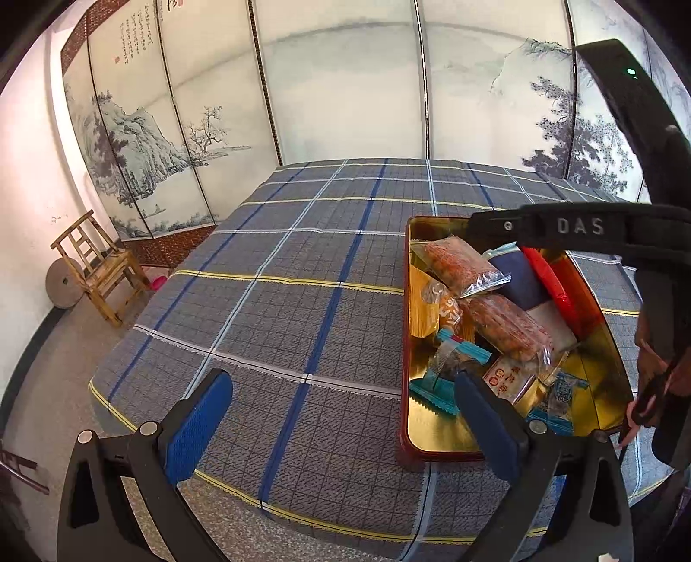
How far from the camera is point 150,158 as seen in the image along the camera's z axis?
3.023ft

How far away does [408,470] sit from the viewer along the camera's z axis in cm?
14.2

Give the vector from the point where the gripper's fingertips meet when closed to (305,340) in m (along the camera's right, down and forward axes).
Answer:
(-0.034, 0.006, 0.101)

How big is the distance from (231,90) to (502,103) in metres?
0.89

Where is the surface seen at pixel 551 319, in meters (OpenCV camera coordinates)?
(0.180, 0.022, 0.179)

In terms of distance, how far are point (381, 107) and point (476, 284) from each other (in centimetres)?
71.2

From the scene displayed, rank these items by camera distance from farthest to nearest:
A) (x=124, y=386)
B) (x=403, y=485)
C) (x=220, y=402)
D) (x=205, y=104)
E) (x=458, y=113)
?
(x=205, y=104) → (x=458, y=113) → (x=124, y=386) → (x=403, y=485) → (x=220, y=402)

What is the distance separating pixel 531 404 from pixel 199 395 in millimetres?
206

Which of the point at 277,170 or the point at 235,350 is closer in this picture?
the point at 235,350

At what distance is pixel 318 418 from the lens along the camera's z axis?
178 mm

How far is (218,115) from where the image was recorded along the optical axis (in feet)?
2.49

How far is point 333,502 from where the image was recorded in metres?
0.13

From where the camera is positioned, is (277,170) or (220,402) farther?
(277,170)

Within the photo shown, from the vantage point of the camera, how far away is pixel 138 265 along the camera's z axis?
136.4cm

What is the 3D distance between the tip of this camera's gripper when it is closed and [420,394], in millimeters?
80

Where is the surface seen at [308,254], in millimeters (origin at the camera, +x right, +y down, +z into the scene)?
(-44, -50, 329)

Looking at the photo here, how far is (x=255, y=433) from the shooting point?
0.559 ft

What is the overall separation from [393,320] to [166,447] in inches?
8.13

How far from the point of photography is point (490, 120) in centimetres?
57.6

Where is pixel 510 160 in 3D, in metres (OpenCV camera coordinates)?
(0.525, -0.422, 0.639)

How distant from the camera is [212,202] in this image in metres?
1.10

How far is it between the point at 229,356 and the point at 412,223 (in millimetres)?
226

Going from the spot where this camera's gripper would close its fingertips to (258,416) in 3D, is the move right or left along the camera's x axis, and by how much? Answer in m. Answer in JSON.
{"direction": "left", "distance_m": 0.065}

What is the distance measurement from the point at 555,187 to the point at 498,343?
0.56 meters

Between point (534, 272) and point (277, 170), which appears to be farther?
point (277, 170)

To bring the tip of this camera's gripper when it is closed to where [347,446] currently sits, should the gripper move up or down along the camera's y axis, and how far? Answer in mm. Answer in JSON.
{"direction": "down", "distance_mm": 69}

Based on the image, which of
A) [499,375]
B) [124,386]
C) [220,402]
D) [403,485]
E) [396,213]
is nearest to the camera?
[220,402]
